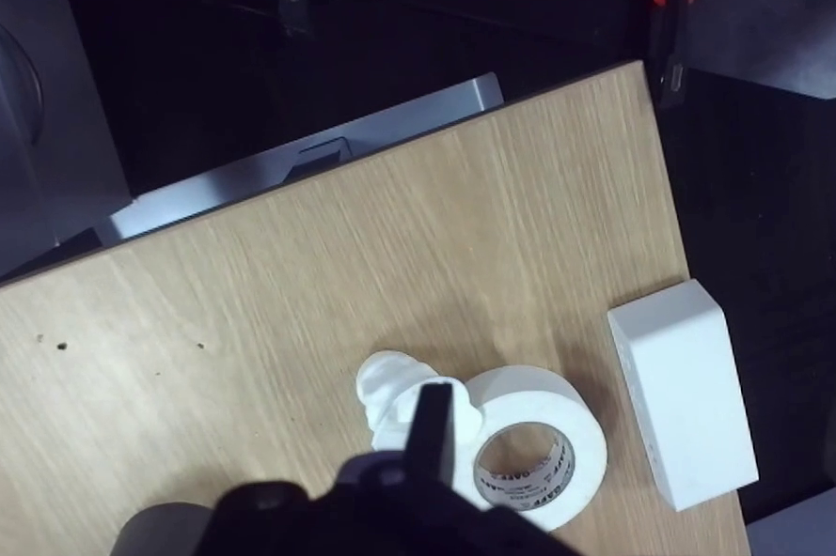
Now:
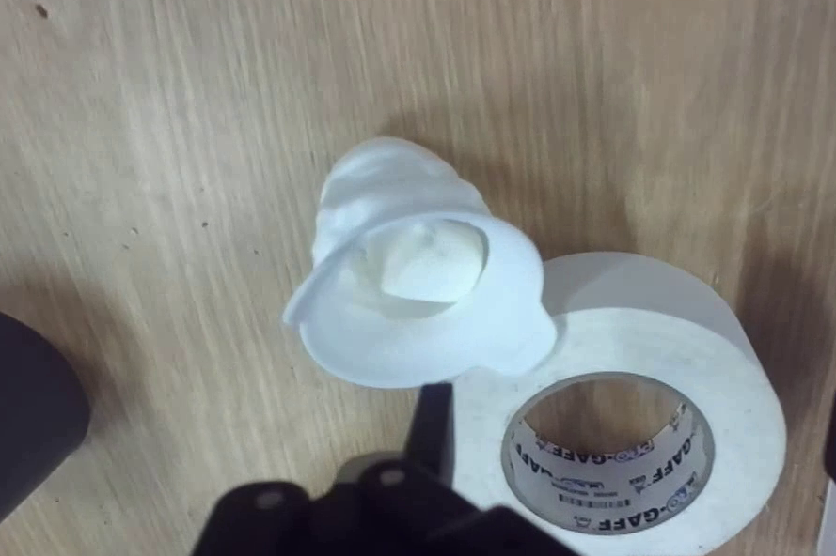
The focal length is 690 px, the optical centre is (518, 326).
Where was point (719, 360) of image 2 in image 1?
[556, 403]
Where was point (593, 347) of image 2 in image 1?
[501, 415]
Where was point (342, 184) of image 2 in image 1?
[369, 381]
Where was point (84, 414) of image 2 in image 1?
hidden
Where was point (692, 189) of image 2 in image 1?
[523, 329]
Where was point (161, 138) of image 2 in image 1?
[264, 385]
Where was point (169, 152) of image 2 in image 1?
[269, 390]
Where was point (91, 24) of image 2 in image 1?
[223, 344]
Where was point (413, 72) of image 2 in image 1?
[380, 319]
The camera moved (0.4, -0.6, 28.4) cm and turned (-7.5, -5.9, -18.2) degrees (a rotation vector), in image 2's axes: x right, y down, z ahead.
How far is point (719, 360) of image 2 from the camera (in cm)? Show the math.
In image 1: (556, 403)
Lens distortion: small
With the camera's turn undone = (556, 403) rotated by (7.5, 5.9, 18.2) degrees = (614, 333)
Shift in x = 614 - 719 = -105 px
Pixels from centre = 614 - 518 = 96 px
Depth = (focal length × move right - pixels from centre × move ahead) / shift = (690 × 0.4 - 96 × 28.4) / (-105) = (276 - 2726.4) / (-105) = -2450.4 / (-105) = 23.3 cm
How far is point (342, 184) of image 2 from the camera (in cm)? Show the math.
In image 1: (369, 381)
Lens distortion: small
With the camera's turn undone = (369, 381) rotated by (7.5, 5.9, 18.2) degrees = (445, 254)
Shift in x = 445 - 342 = 103 px
Pixels from centre = 445 - 518 = -73 px
Depth = (focal length × move right - pixels from centre × move ahead) / shift = (690 × 0.4 - (-73) × 28.4) / 103 = (276 - (-2073.2)) / 103 = 2349.2 / 103 = 22.8 cm
